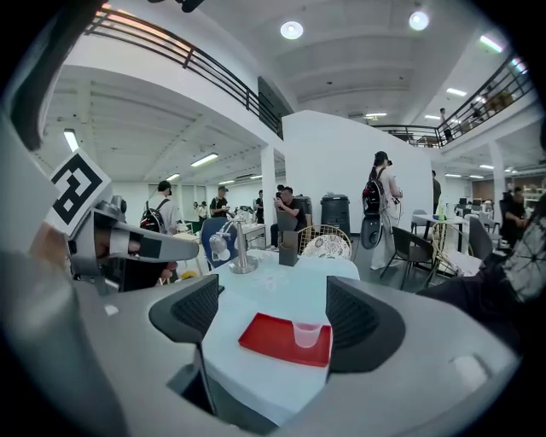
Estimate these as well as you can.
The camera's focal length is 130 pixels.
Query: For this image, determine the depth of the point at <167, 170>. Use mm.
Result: The point at <167, 170> sits about 3921 millimeters away.
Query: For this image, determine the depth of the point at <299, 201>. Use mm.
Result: The point at <299, 201> sits about 2207 millimeters away.
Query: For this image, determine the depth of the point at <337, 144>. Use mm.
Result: The point at <337, 144> sits about 2753 millimeters away.
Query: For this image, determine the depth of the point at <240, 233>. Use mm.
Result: The point at <240, 233> sits about 601 millimeters away.
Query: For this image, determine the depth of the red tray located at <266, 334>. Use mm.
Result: The red tray located at <266, 334> sits about 246 millimeters away.
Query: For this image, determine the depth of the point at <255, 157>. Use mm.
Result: The point at <255, 157> sits about 4011 millimeters away.
